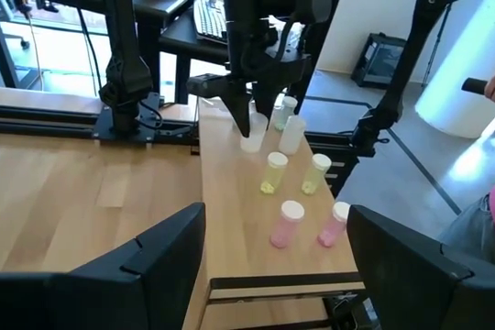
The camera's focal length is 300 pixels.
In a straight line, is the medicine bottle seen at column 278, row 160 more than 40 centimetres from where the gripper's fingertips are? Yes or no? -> no
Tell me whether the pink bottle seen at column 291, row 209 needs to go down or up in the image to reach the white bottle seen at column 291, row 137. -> up
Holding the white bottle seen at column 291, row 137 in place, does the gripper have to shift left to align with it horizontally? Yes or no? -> no
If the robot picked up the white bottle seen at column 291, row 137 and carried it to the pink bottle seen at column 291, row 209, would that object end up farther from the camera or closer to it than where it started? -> closer
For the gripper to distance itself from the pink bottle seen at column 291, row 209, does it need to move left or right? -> left
